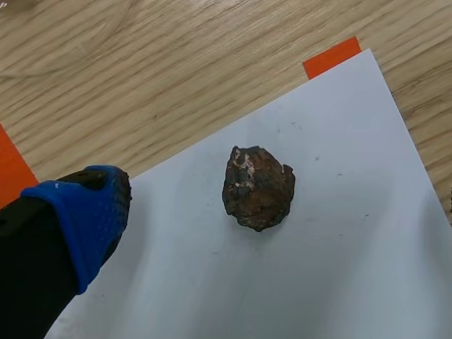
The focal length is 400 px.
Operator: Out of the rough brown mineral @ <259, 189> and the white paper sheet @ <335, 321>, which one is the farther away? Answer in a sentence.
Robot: For the rough brown mineral @ <259, 189> versus the white paper sheet @ <335, 321>, the deeper object is the white paper sheet.
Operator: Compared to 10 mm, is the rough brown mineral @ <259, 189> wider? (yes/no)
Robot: Yes
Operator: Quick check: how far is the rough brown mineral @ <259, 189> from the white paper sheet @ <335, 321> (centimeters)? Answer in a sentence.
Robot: The real-world distance between the rough brown mineral @ <259, 189> and the white paper sheet @ <335, 321> is approximately 6.3 cm.
